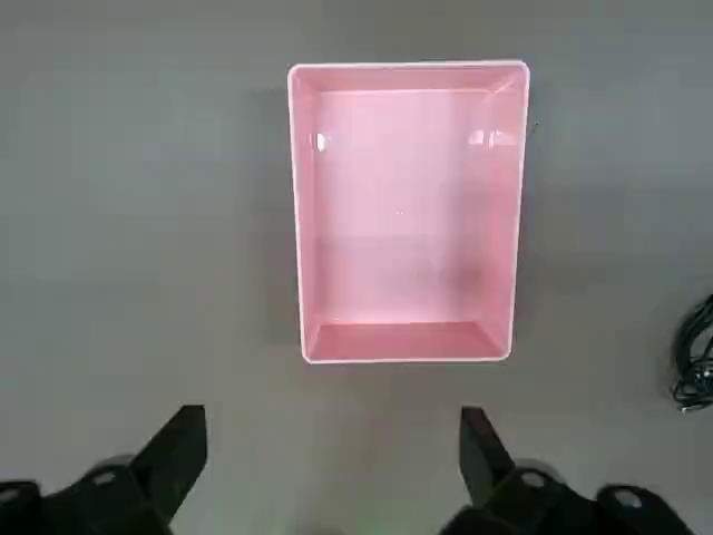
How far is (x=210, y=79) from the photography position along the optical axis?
0.509m

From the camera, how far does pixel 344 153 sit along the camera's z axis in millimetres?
541

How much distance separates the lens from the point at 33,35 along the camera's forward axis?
1.652 feet

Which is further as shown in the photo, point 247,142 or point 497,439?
point 247,142

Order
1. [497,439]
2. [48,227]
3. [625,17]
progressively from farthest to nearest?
[48,227] → [625,17] → [497,439]

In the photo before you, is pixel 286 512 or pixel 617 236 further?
pixel 286 512

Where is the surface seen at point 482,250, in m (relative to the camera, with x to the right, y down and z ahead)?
(0.159, -0.030, 0.552)

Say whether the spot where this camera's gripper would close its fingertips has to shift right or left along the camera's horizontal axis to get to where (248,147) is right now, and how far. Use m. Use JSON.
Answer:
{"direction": "left", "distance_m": 0.126}

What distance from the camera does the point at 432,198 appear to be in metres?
0.552

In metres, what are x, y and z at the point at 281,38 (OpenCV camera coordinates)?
(-0.090, -0.274, 0.500)

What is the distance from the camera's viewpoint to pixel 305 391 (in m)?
0.596

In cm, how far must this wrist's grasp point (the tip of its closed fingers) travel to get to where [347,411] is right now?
47.0

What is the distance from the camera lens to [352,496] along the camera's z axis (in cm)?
64.1

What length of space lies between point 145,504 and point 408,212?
49.8 centimetres

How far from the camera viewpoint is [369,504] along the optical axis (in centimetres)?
64.4

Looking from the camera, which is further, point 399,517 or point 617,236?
point 399,517

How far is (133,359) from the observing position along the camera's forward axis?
0.592m

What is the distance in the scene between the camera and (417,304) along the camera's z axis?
0.586m

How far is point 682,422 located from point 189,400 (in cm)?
70.6

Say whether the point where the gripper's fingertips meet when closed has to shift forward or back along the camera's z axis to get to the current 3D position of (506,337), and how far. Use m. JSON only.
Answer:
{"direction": "forward", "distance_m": 0.329}

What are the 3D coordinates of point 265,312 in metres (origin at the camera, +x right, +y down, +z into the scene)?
(-0.122, 0.051, 0.569)

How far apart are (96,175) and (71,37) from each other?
0.519 feet

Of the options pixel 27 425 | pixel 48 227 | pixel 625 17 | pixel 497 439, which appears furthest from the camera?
pixel 27 425

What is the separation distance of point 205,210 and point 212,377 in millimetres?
230

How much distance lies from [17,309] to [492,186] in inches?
25.33

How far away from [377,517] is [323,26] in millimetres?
677

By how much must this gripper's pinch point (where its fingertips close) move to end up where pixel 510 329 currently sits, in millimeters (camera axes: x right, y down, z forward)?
(178, 11, 324)
